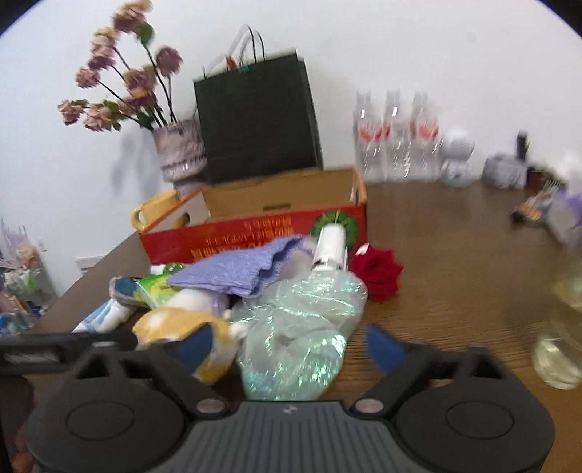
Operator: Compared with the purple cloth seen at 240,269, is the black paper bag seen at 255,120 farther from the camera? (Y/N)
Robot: Y
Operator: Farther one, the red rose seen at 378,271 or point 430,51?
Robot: point 430,51
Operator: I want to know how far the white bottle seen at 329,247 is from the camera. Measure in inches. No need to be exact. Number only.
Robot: 10
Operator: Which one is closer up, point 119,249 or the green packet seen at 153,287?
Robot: green packet seen at 153,287
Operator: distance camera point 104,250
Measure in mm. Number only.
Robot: 978
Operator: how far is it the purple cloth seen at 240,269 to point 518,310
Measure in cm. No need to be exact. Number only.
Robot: 27
